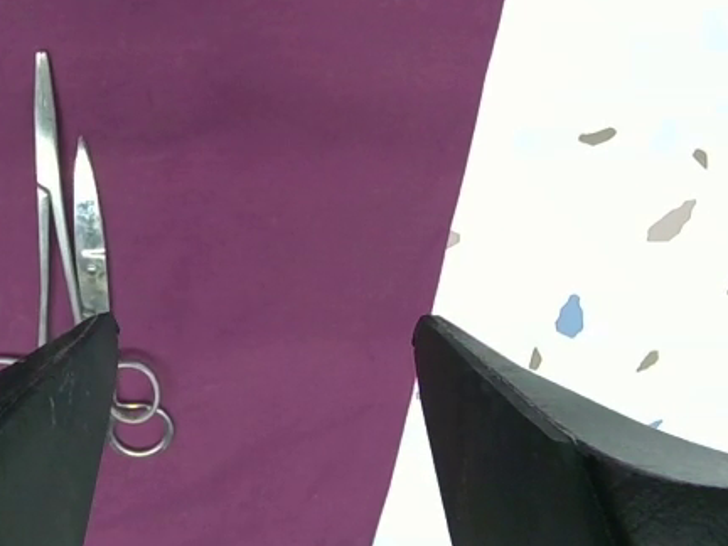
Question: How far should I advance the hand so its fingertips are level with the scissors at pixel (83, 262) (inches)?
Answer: 2.5 in

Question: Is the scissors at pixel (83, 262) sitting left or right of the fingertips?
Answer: left

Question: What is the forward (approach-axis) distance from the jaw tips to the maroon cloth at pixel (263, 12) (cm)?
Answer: 10.5 cm

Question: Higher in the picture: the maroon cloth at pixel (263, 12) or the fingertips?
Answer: the maroon cloth at pixel (263, 12)

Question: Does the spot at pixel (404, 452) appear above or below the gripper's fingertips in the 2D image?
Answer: below

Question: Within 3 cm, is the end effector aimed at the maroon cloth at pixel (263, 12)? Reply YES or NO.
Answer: YES

